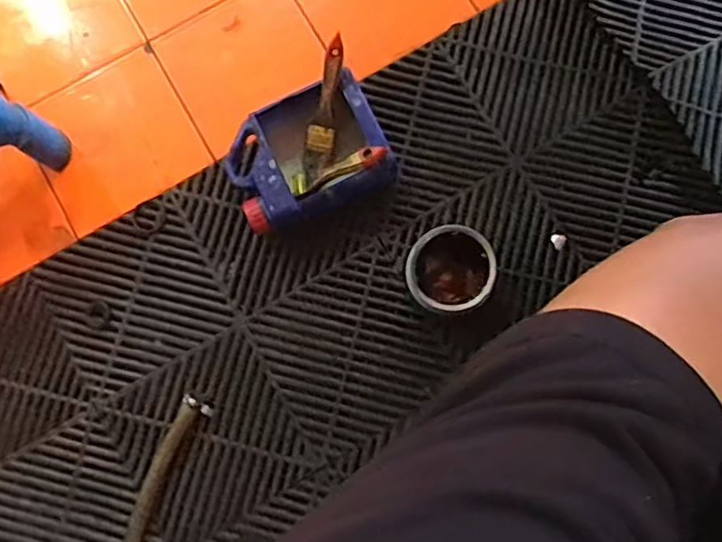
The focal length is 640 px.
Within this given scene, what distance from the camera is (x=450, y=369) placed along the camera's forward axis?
797mm

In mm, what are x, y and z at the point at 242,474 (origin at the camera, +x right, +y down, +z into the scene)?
(-143, 247, 788)

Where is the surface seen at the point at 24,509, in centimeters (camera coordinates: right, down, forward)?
(-40.7, 28.8, 80.0)

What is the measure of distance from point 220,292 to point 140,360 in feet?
0.420

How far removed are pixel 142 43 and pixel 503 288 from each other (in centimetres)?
59.6

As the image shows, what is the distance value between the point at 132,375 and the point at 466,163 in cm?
49.8

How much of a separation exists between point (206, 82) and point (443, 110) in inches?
12.61

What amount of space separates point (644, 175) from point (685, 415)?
0.678m

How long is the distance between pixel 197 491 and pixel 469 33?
68.1cm

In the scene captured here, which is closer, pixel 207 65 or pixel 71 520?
pixel 71 520

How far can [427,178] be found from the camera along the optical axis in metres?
0.834

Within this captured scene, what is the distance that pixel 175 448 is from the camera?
0.794 metres

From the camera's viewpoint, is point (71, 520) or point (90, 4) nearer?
point (71, 520)

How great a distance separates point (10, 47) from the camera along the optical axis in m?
0.917

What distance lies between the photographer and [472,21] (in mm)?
868

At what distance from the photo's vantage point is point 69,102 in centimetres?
89.5

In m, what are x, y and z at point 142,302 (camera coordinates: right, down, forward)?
(-0.276, 0.040, 0.831)

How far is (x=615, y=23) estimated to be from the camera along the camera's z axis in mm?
844

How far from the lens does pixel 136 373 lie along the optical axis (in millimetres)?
811

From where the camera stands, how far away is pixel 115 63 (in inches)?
35.69
